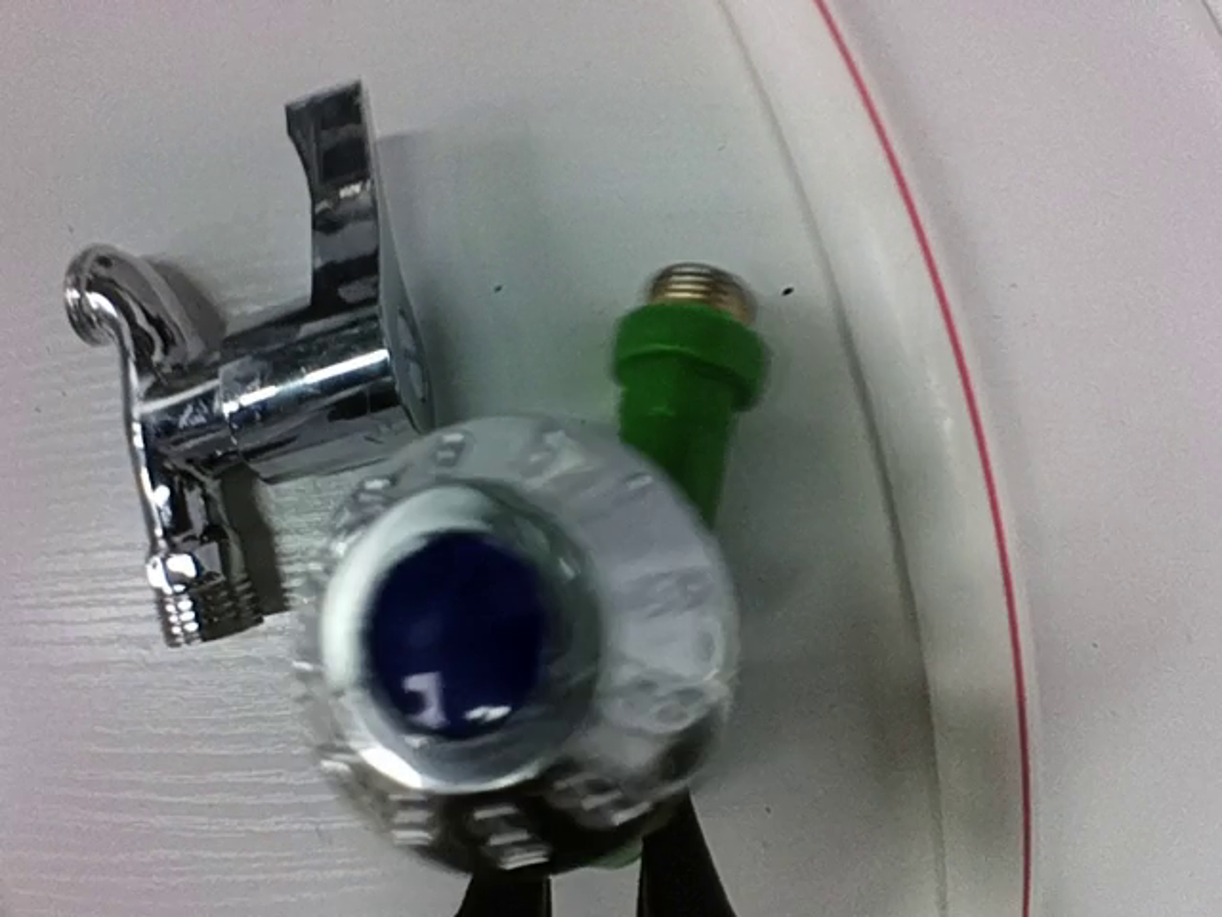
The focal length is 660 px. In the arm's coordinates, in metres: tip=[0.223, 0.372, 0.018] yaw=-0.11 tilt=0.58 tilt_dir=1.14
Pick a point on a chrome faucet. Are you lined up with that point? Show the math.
Chrome faucet: pixel (312, 392)
Going straight down, the gripper lands at: (580, 735)
Error right in the picture ~ -0.044 m
Error up in the picture ~ 0.062 m
Picture right, in the arm's axes = (cos(yaw), sin(yaw)) = (cos(-0.11), sin(-0.11)) = (0.994, -0.110)
Picture up, in the arm's axes = (-sin(yaw), cos(yaw)) = (0.110, 0.994)
Move = error right * picture right + error up * picture up = -0.044 * (0.994, -0.110) + 0.062 * (0.110, 0.994) = (-0.037, 0.066) m
Target = tip + move = (0.223, 0.372) + (-0.037, 0.066) = (0.186, 0.438) m
Length of the move = sqrt((-0.037)**2 + 0.066**2) = 0.076 m
Lined up (within 0.02 m)? 0.076 >= 0.02, so no
